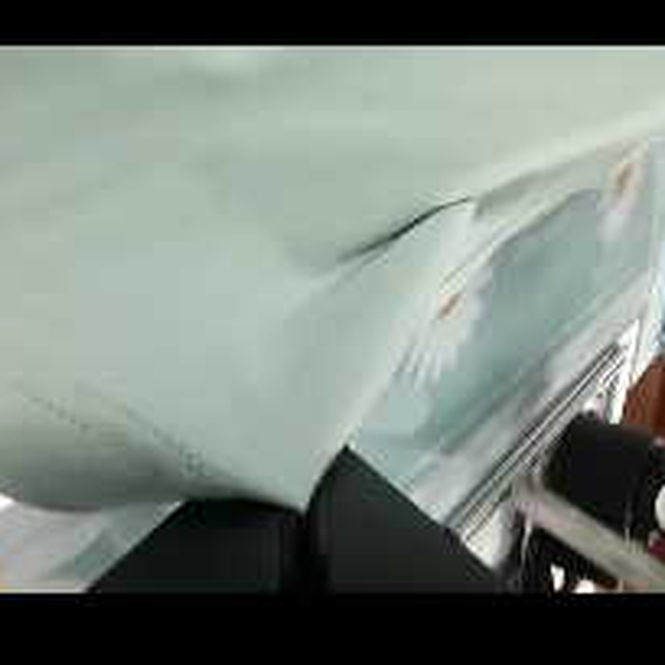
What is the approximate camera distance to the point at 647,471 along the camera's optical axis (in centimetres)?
64.9

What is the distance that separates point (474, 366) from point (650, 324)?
1.632ft

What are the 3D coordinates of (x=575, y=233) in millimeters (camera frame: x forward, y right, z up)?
(625, 192, 79)

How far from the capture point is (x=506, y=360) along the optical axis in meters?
0.57

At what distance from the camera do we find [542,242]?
0.57 metres

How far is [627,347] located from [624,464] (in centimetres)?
24.0

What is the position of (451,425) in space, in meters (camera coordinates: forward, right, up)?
(0.521, 0.079, -0.062)

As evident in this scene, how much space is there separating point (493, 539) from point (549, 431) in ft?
0.34

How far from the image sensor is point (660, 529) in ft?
2.10

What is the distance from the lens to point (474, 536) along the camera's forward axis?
60.4 cm

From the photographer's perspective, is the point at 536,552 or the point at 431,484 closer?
the point at 431,484

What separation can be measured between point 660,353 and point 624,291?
28.4 cm

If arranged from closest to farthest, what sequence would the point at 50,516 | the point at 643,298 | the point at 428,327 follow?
the point at 50,516, the point at 428,327, the point at 643,298

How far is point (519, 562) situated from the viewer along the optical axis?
723mm

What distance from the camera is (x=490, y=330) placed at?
53.3 cm

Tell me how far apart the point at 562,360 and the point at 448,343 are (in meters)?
0.24

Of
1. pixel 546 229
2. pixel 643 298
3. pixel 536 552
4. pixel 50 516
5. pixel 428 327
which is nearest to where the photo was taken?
pixel 50 516

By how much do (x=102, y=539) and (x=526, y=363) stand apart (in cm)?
40.7

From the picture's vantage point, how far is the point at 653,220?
0.82 metres

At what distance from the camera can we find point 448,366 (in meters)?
0.49

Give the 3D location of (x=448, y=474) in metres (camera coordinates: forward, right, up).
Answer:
(0.539, 0.079, -0.097)

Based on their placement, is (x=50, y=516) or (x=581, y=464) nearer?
(x=50, y=516)

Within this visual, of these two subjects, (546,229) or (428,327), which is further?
(546,229)
